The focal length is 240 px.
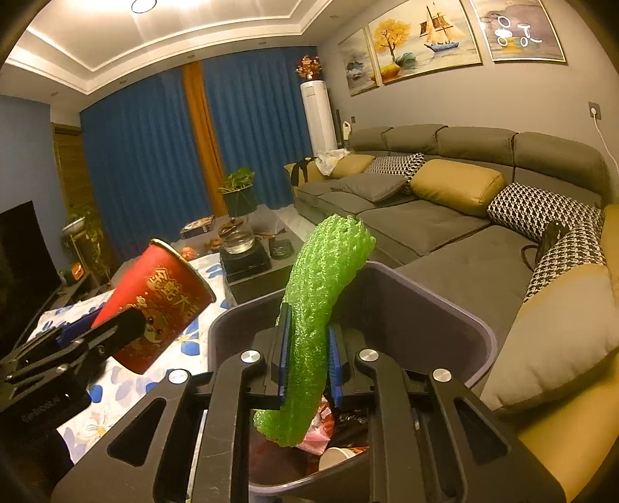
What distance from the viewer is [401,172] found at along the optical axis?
1.617 m

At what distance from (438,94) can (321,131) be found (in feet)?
5.760

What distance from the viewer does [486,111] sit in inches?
43.57

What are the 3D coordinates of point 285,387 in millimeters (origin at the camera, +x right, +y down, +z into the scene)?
(-7, 45, 72)

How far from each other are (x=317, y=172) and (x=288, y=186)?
824 millimetres

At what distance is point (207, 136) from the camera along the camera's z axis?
8.907ft

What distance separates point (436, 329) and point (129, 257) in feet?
12.308

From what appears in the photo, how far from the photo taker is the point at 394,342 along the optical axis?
0.290 meters

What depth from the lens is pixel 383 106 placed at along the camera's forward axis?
6.961 ft

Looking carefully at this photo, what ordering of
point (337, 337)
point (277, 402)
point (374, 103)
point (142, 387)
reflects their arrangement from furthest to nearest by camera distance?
point (374, 103) → point (142, 387) → point (337, 337) → point (277, 402)

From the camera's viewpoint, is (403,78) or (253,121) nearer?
(403,78)

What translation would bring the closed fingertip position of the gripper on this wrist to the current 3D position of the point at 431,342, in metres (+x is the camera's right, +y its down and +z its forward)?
(0.130, 0.058, 0.088)

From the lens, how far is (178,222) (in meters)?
2.945

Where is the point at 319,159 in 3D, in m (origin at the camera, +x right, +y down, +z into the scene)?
(0.140, -1.071, 2.600)

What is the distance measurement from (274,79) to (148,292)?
3.595 m

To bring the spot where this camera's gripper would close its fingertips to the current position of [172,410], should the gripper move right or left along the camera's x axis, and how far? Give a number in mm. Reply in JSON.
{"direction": "left", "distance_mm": 38}

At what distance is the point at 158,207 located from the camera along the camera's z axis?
2.766m

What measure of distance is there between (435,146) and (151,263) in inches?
76.31

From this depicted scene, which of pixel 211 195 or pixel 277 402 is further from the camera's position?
pixel 211 195

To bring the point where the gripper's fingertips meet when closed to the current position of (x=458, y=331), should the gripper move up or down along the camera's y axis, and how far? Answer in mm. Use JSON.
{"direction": "down", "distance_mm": 33}

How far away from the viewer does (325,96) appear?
107.56 inches

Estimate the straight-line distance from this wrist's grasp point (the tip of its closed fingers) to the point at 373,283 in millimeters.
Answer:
201

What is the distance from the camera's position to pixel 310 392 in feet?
0.302

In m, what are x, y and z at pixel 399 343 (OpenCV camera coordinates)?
(0.119, 0.116, 0.279)

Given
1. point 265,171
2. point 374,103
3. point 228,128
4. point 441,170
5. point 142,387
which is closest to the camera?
point 142,387

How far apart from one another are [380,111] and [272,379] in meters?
2.782
